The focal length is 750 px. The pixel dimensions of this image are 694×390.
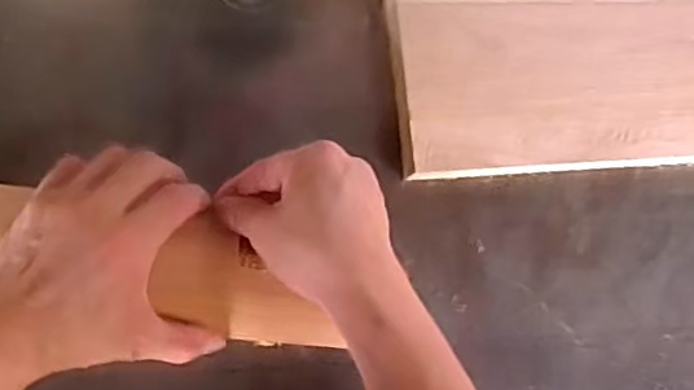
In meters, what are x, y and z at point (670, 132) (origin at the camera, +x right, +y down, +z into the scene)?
(0.224, -0.042, 0.538)

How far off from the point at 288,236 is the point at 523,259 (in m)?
0.20

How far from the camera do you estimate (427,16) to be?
1.651 ft

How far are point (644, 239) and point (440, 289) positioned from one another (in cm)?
15.3

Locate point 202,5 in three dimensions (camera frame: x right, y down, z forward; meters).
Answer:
(-0.095, -0.123, 0.496)

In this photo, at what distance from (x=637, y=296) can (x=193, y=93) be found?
1.092ft

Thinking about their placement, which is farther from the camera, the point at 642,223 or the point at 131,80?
the point at 642,223

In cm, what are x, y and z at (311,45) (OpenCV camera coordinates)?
(-2.5, -10.1, 52.5)

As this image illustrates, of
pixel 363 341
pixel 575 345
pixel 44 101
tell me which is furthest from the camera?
pixel 575 345

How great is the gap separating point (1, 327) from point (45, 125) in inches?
5.76

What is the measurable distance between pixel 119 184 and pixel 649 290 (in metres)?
0.37

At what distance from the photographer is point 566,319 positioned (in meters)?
0.52

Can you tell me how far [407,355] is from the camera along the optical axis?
359 mm

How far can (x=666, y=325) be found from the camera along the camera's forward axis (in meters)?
0.53

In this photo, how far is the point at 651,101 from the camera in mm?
537

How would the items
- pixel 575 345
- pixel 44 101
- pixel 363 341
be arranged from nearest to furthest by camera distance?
pixel 363 341 → pixel 44 101 → pixel 575 345

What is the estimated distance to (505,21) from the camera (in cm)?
51.6

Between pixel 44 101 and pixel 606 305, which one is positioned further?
pixel 606 305

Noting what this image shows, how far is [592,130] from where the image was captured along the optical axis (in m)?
0.52

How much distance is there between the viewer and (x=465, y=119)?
1.647 ft

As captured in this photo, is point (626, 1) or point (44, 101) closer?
point (44, 101)

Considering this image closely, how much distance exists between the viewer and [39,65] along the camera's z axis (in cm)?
46.8

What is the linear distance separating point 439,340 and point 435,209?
16.0cm
